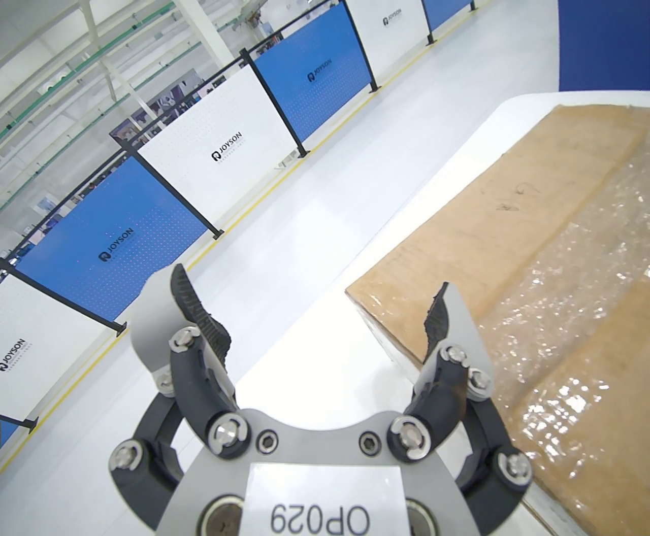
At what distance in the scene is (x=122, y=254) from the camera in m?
2.225

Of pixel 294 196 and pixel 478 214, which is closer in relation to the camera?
pixel 478 214

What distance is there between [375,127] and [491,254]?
2.773 m

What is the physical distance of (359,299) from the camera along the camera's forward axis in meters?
0.204

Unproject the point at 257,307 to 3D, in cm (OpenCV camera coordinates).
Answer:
(-36.5, 21.6, 154.0)

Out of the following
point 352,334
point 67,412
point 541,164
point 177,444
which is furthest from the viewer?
point 67,412

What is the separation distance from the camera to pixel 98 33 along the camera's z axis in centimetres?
451.6

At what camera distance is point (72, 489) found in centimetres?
133.1

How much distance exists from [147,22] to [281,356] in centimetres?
835.7

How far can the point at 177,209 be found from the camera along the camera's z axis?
2.375 m

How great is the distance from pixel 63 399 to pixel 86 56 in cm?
743.0

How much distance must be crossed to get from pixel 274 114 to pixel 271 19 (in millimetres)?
10013

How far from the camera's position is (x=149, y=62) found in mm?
7188

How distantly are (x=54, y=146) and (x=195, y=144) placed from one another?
8.805 m

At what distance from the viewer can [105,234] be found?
6.891 ft

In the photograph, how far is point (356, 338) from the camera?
0.369m

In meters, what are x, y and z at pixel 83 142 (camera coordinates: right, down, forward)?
(-7.577, -4.287, 7.326)

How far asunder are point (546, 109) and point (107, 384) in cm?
286.7

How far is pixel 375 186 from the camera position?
1.778 m

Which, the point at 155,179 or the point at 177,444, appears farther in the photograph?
the point at 155,179

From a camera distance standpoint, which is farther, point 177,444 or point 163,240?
point 163,240

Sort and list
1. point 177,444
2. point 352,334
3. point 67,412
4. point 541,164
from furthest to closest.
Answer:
point 67,412, point 177,444, point 352,334, point 541,164

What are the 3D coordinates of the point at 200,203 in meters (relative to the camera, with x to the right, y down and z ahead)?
(-1.179, -0.726, 2.472)
